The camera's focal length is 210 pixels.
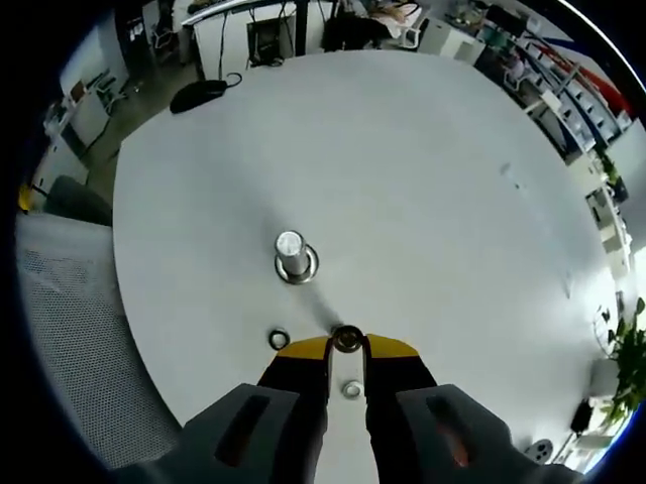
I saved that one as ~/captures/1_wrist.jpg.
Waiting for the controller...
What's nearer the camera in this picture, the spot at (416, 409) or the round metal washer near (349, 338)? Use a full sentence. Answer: When the spot at (416, 409) and the round metal washer near (349, 338) are compared by distance to the camera, the closer is the spot at (416, 409).
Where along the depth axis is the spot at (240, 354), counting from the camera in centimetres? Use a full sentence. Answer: The spot at (240, 354) lies at roughly 15.1 cm from the camera.
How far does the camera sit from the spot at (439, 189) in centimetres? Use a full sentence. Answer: The z-distance from the camera to the spot at (439, 189) is 23.8 cm.
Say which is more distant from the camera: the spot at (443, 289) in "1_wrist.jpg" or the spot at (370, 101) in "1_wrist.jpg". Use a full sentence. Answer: Ranking the spot at (443, 289) in "1_wrist.jpg" and the spot at (370, 101) in "1_wrist.jpg" by depth, the farther comes out as the spot at (370, 101) in "1_wrist.jpg".
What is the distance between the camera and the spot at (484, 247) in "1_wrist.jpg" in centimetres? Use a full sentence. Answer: From where the picture was taken, the spot at (484, 247) in "1_wrist.jpg" is about 22.1 cm away.
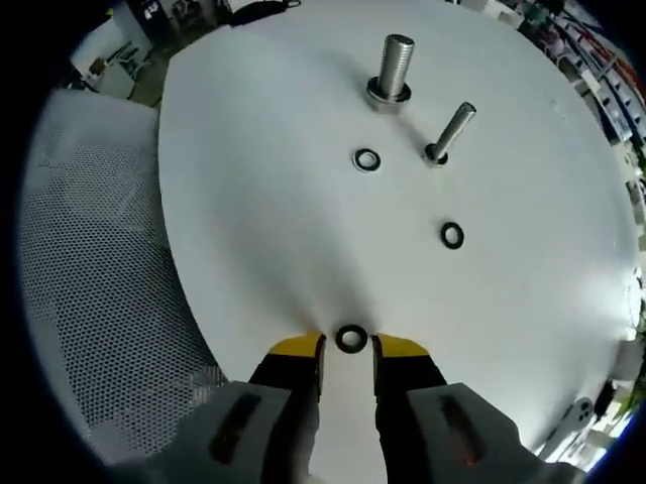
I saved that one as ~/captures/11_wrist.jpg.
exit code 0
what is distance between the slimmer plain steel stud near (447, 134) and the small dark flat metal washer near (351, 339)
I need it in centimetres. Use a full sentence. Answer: Between the slimmer plain steel stud near (447, 134) and the small dark flat metal washer near (351, 339), the distance is 14.1 cm.
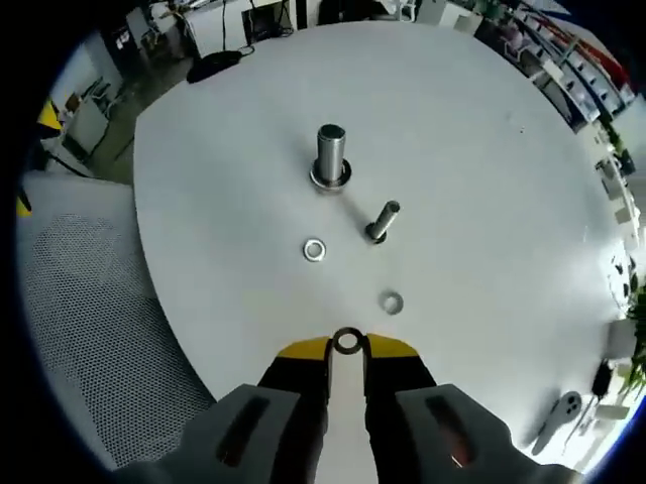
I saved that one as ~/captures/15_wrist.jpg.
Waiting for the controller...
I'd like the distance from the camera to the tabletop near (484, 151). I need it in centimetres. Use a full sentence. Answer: From where the picture was taken, the tabletop near (484, 151) is about 22.5 cm away.
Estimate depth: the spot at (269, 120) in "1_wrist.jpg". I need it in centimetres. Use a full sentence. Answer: The distance from the camera to the spot at (269, 120) in "1_wrist.jpg" is 24.2 cm.
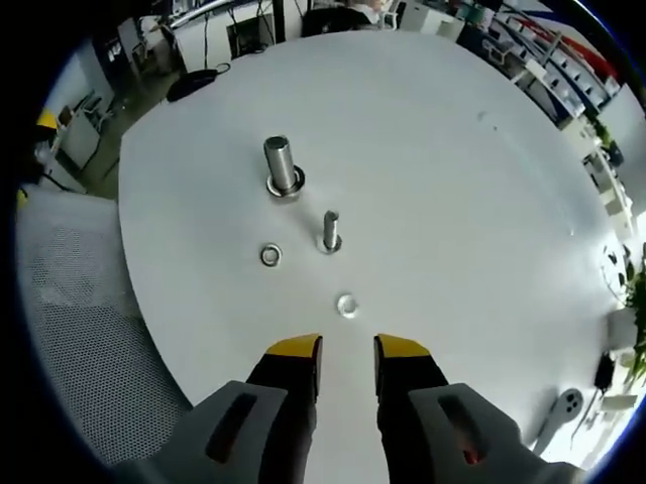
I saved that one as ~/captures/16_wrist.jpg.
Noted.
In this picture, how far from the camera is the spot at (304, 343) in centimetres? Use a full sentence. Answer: The depth of the spot at (304, 343) is 8.9 cm.
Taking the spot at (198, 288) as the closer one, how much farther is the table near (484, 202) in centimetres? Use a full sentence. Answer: From the viewpoint, the table near (484, 202) is farther than the spot at (198, 288) by approximately 5.7 cm.
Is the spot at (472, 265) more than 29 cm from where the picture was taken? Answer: no
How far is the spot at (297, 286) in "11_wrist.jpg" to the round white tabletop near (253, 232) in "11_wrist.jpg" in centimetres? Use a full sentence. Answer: Measured point to point, the spot at (297, 286) in "11_wrist.jpg" and the round white tabletop near (253, 232) in "11_wrist.jpg" are 4.6 cm apart.
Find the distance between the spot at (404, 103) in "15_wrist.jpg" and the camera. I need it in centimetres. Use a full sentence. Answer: The estimated depth of the spot at (404, 103) in "15_wrist.jpg" from the camera is 23.2 cm.
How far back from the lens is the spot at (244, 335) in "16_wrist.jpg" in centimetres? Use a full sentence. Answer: The camera sees the spot at (244, 335) in "16_wrist.jpg" at a depth of 15.3 cm.
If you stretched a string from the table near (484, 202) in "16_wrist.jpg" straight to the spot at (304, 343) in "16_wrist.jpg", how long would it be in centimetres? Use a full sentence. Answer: The actual distance between the table near (484, 202) in "16_wrist.jpg" and the spot at (304, 343) in "16_wrist.jpg" is close to 25.2 cm.
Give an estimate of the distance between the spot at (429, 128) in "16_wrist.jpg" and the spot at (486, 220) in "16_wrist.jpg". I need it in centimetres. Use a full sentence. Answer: The spot at (429, 128) in "16_wrist.jpg" and the spot at (486, 220) in "16_wrist.jpg" sit about 14.6 cm from each other.
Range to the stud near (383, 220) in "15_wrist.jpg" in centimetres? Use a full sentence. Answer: Seen from the camera, the stud near (383, 220) in "15_wrist.jpg" lies at a depth of 14.1 cm.
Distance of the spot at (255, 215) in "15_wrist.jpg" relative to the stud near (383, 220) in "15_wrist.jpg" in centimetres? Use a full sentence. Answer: The stud near (383, 220) in "15_wrist.jpg" and the spot at (255, 215) in "15_wrist.jpg" are 11.3 cm apart.
